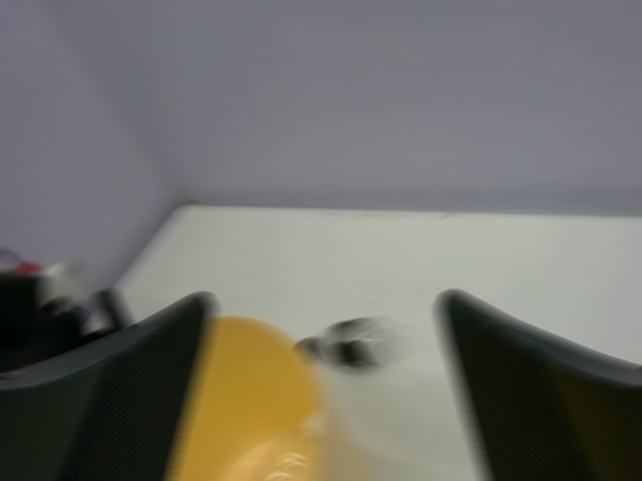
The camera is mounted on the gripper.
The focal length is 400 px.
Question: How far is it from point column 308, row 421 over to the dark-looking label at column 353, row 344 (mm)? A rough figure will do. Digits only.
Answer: 122

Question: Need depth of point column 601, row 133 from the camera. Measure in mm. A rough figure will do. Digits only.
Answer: 548

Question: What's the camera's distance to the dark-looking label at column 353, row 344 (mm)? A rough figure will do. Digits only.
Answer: 518

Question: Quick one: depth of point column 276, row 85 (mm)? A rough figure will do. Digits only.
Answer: 669

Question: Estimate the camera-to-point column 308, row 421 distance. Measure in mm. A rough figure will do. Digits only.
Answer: 429

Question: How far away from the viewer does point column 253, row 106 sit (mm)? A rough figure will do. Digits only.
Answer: 716

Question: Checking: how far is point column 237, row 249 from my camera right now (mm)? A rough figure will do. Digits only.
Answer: 811

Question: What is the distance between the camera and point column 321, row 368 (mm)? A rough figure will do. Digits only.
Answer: 571

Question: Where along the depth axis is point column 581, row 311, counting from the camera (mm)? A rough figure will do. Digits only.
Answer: 518

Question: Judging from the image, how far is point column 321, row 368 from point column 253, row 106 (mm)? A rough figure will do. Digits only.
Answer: 474

